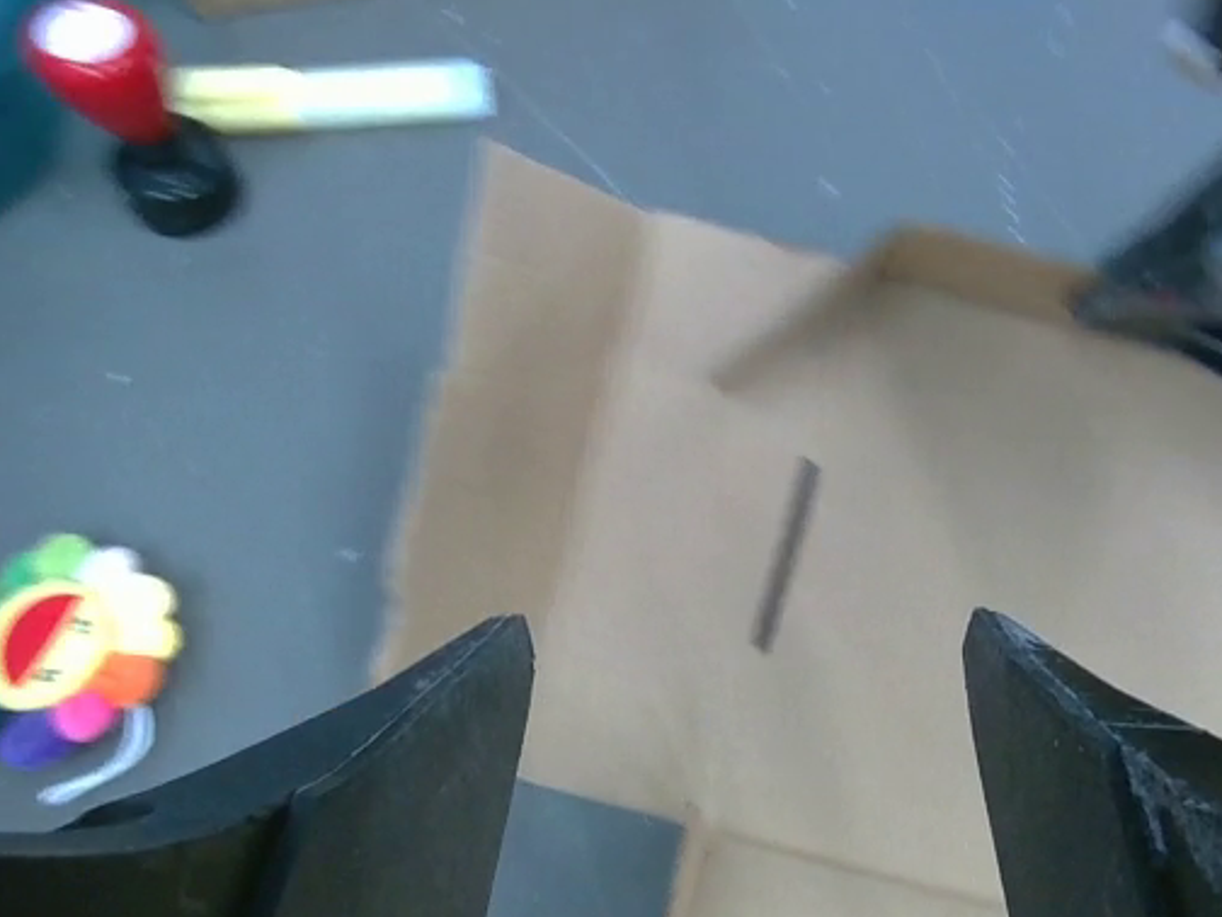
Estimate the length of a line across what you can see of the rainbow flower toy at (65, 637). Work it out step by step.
True size ≈ 6.7 cm
Edge pixels: (28, 768), (92, 546)
Apparent size = √((92 - 28)² + (768 - 546)²) = 231 px
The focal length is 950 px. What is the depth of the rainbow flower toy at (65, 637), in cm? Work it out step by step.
Depth = focal length × true size / apparent size = 950 × 6.7 / 231 = 27.6 cm
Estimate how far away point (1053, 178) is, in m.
0.410
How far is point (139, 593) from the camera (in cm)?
28.7
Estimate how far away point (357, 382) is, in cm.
33.9
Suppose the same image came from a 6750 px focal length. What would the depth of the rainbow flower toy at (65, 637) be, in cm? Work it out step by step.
Depth = focal length × true size / apparent size = 6750 × 6.7 / 231 = 195.8 cm
